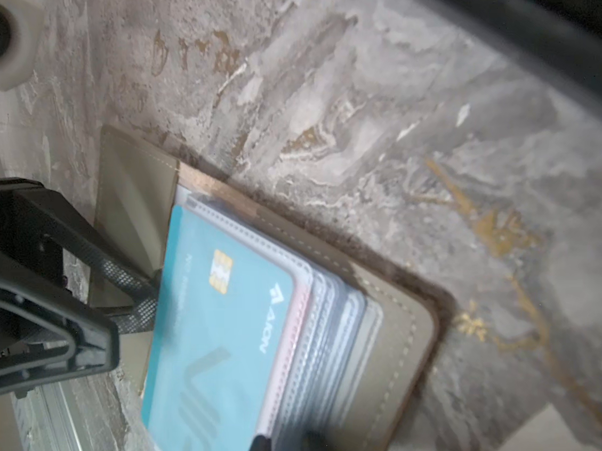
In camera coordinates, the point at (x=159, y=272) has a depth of 14.2 cm.
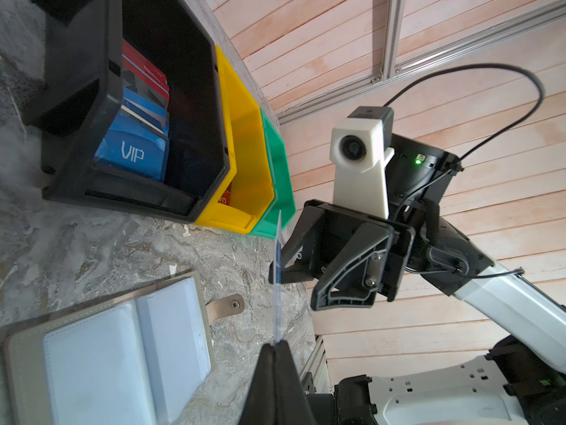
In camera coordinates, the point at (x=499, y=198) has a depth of 66.8 cm.
